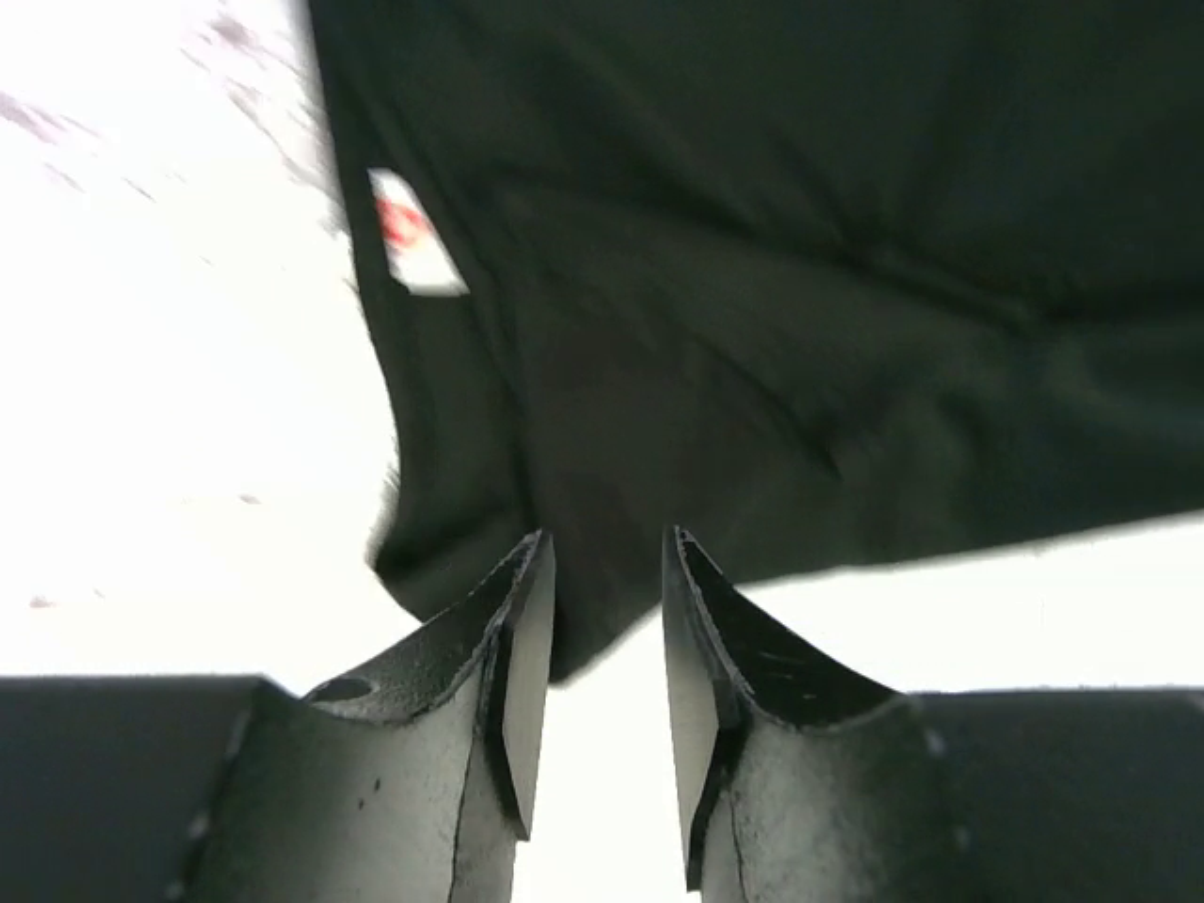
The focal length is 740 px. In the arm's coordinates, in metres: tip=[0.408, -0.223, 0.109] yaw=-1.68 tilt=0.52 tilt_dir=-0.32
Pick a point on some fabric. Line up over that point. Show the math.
Fabric: pixel (834, 281)
Where the gripper would land: (573, 411)
Offset right in the picture ≈ 0.081 m
Offset up in the picture ≈ 0.039 m
Picture right, in the arm's axes = (cos(yaw), sin(yaw)) = (cos(-1.68), sin(-1.68)) = (-0.109, -0.994)
Picture up, in the arm's axes = (-sin(yaw), cos(yaw)) = (0.994, -0.109)
Move = offset right · picture right + offset up · picture up = 0.081 · (-0.109, -0.994) + 0.039 · (0.994, -0.109) = (0.030, -0.085) m
Target = tip + move = (0.408, -0.223) + (0.030, -0.085) = (0.438, -0.308) m
Length of the move = √(0.030² + (-0.085)²) = 0.090 m
Lined up before the move (within 0.02 m)? 0.090 ≥ 0.02, so no
